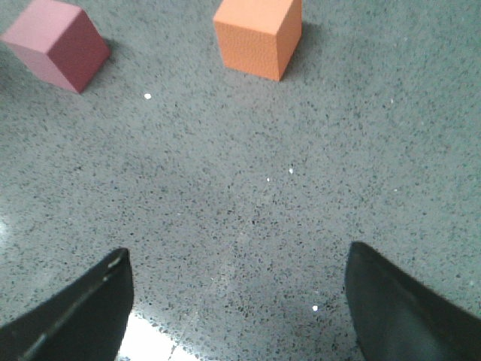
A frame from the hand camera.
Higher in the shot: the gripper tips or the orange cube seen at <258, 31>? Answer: The orange cube seen at <258, 31>.
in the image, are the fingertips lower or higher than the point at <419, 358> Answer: Higher.
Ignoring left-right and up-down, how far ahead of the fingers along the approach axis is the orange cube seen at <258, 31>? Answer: About 236mm.
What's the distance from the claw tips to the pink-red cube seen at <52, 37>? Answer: About 324mm.
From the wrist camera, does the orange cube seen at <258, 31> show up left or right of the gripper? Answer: Right.
